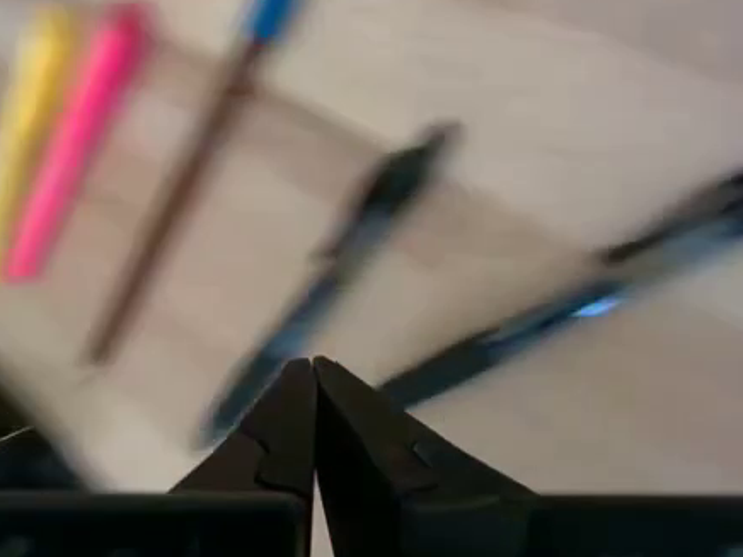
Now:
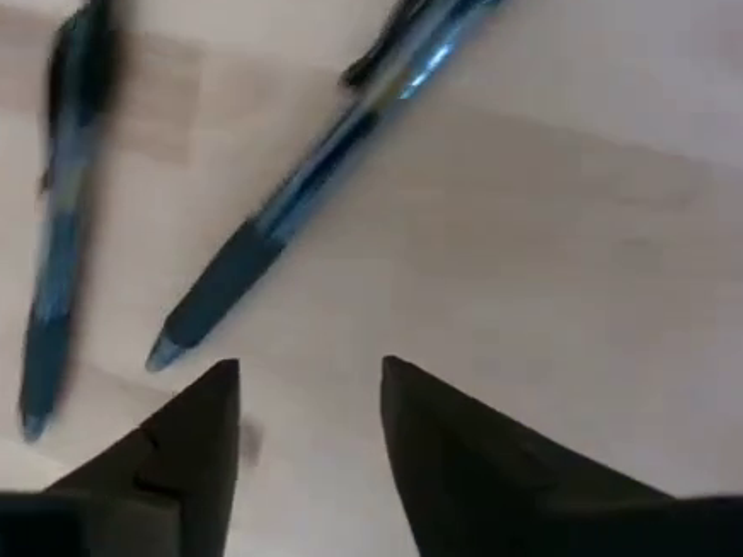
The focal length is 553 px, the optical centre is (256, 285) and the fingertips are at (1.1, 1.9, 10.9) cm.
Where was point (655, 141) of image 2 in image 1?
out of view
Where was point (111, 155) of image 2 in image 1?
[379, 248]
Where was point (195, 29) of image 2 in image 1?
[489, 185]
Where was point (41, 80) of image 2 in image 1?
[352, 184]
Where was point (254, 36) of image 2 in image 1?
[536, 203]
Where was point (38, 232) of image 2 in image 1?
[294, 284]
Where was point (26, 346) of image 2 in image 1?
[241, 370]
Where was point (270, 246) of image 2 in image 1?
[482, 360]
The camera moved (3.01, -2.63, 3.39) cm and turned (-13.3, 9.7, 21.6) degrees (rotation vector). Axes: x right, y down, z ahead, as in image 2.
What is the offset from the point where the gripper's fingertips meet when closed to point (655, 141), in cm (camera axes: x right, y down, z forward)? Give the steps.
Match in image 1: out of view, so can't triangulate
Depth by eye ≈ 9.5 cm
Right of the camera = (x − centre x) × depth / focal length = (655 − 256) × 9.5 / 553 = 6.9 cm
Down from the camera = (y − centre y) × depth / focal length = (141 − 285) × 9.5 / 553 = -2.5 cm
Offset = (right, down, depth) − fingertips = (6.9, -2.5, 9.5) − (1.1, 1.9, 10.9) = (5.8, -4.4, -1.4) cm
If I closed now, would that point be between the fingertips? no
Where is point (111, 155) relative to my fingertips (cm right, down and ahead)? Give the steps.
Match in image 1: (379, 248)
Lens distortion: small
Corrected for the turn = (379, 248) rotated by (13.3, -9.7, -21.6) degrees = (242, 92)
Parallax in x = 242 − 111 = 131 px
Pixels from centre = 242 − 256 = -14 px
Depth = (focal length × move right − pixels from centre × move ahead) / parallax = (553 × 3.01 − (-14) × 3.39) / 131 = (1664.53 − (-47.46)) / 131 = 1711.99 / 131 = 13.1 cm
Right of the camera = (x − centre x) × depth / focal length = (111 − 256) × 13.1 / 553 = -3.4 cm
Down from the camera = (y − centre y) × depth / focal length = (155 − 285) × 13.1 / 553 = -3.1 cm
Offset = (right, down, depth) − fingertips = (-3.4, -3.1, 13.1) − (1.1, 1.9, 10.9) = (-4.5, -5.0, 2.2) cm
If I closed now, would that point be between the fingertips? no
